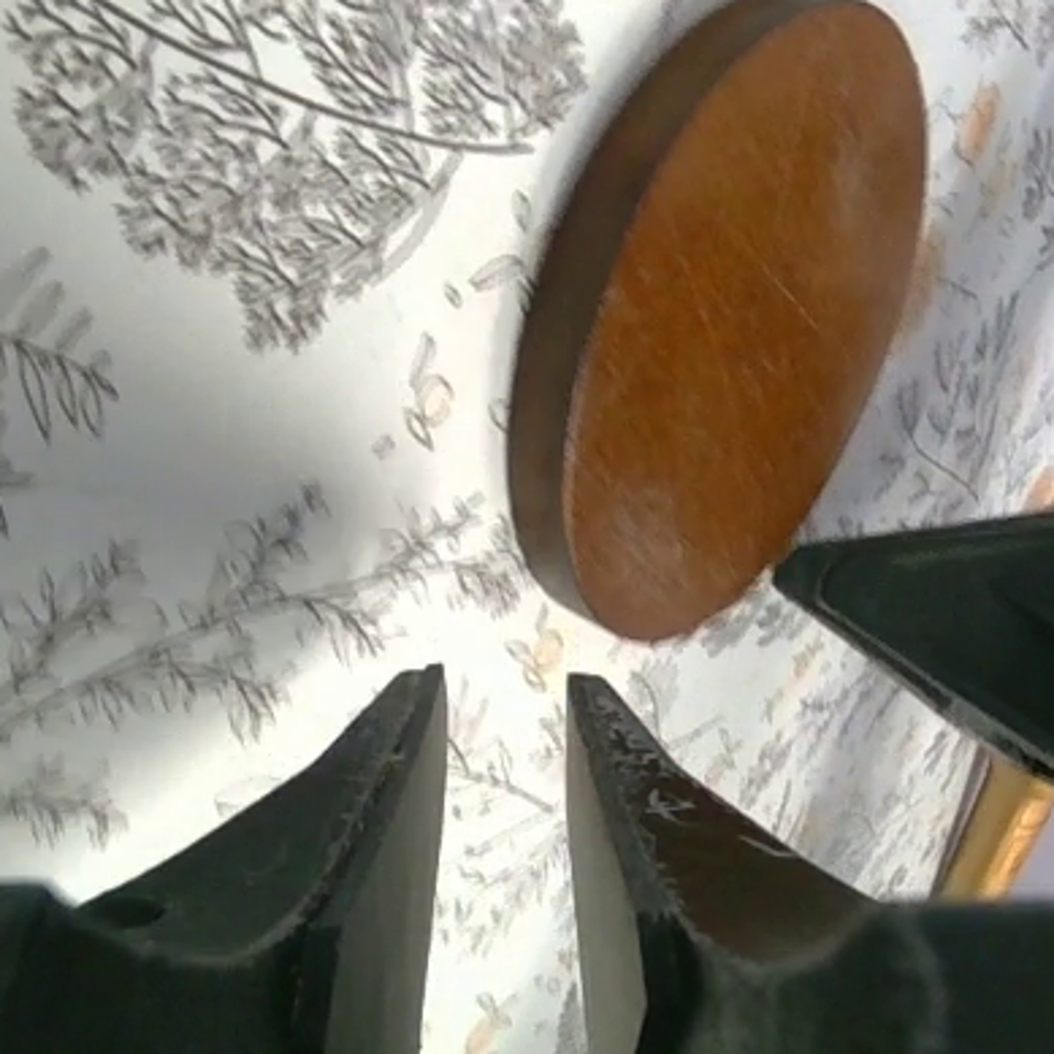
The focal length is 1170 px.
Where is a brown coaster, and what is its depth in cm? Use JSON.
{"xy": [722, 283], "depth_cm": 17.5}
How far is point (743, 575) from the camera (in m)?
0.225
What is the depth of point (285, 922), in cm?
7.0
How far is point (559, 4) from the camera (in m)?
0.141
